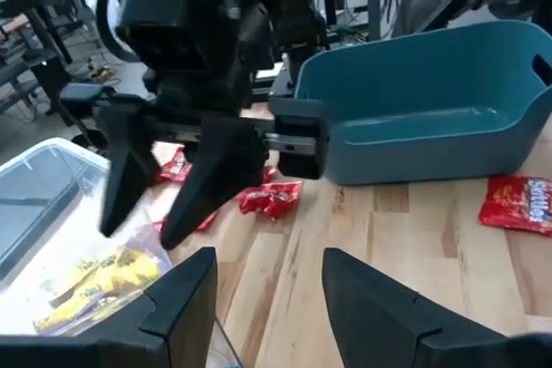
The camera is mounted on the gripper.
The off-center distance of the red candy seen at column 524, row 205 from the gripper centerline is 286 mm to the right.
The camera sees the red candy seen at column 524, row 205 at a depth of 374 mm.
